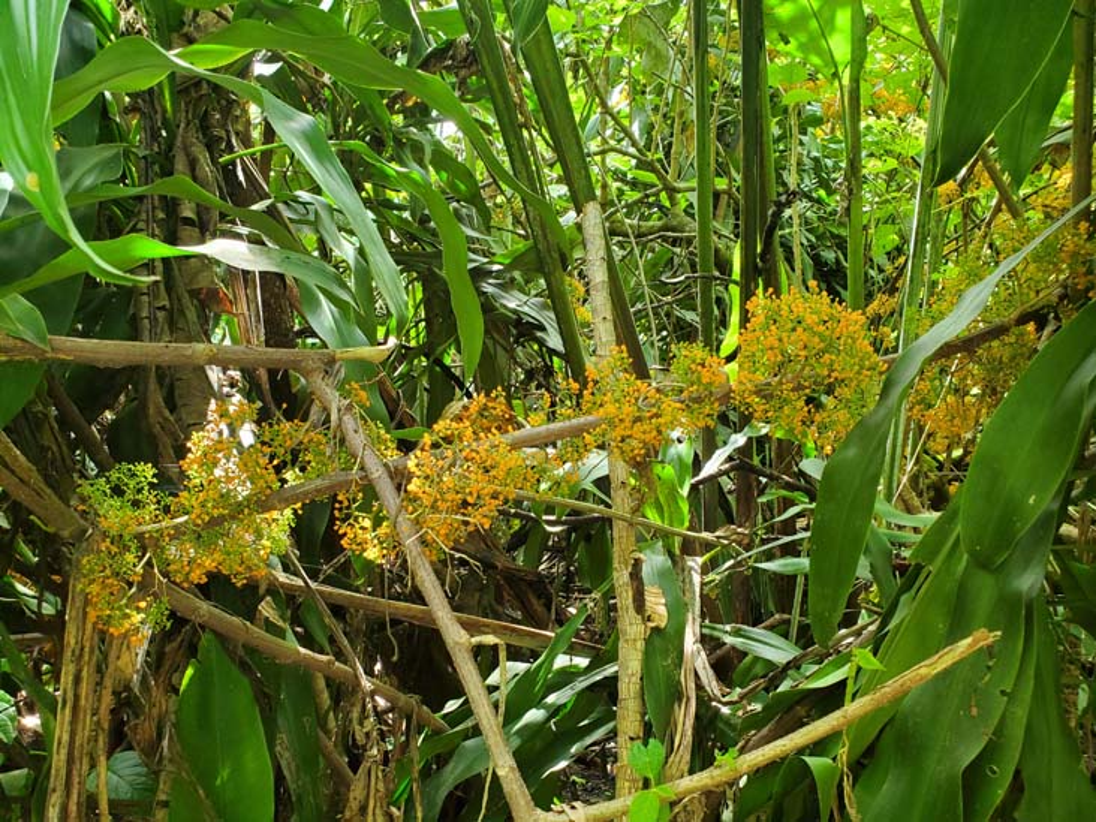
Find the bigger object: the thin twig at <798, 737> or the yellow flower cluster at <198, 512>. Answer in JSON.
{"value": "thin twig"}
What's the straight distance from the sunlit leaf at <223, 738> over to the clump of yellow blossoms at <500, 469>? In meters, please. Answer in JSON.
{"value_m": 0.48}
Any idea how wide the sunlit leaf at <223, 738> is? In meters, please. Answer in JSON.
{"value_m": 0.09}
Length of the clump of yellow blossoms at <500, 469> (longest side)? In meters, please. Answer in JSON.
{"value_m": 0.41}
how wide would u say the yellow flower cluster at <198, 512> is
In meters, please. Answer in JSON.
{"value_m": 0.15}
Tell me the distance from the camera to the broad green leaf at <288, 41>. In meters, please. Answer in JSON.
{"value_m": 1.42}
